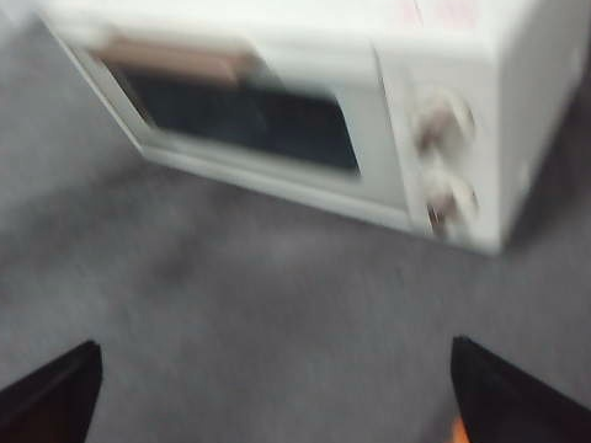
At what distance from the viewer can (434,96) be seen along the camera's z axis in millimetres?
297

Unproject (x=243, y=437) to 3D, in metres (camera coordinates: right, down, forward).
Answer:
(-0.036, 0.151, 0.386)

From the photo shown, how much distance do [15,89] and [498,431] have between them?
2.670 ft

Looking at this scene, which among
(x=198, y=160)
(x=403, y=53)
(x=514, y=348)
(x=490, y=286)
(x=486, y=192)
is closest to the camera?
(x=403, y=53)

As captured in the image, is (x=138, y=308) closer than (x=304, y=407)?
No

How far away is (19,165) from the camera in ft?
2.134

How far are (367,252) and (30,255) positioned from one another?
342 mm

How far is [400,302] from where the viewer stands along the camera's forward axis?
0.415m

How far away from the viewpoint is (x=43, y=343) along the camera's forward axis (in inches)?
18.97

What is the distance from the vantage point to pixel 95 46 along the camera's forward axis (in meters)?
0.392

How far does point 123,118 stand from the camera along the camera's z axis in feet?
1.730

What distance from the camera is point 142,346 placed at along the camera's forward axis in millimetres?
453

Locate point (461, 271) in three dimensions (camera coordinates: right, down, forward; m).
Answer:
(0.123, 0.037, 0.417)

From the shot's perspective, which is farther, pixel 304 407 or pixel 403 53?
pixel 304 407

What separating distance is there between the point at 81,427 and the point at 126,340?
368 mm

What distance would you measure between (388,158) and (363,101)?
5.2 centimetres

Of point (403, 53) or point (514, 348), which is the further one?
point (514, 348)

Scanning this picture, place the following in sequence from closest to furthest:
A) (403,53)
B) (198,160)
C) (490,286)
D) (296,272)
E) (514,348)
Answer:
(403,53) → (514,348) → (490,286) → (296,272) → (198,160)

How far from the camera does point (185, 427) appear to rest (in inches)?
15.81

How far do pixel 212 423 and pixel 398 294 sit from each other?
16.6cm

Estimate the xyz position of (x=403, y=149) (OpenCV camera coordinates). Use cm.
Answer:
(6.7, -4.5, 34.9)

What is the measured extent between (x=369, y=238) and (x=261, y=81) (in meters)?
0.163

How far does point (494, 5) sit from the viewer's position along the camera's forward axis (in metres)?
0.275
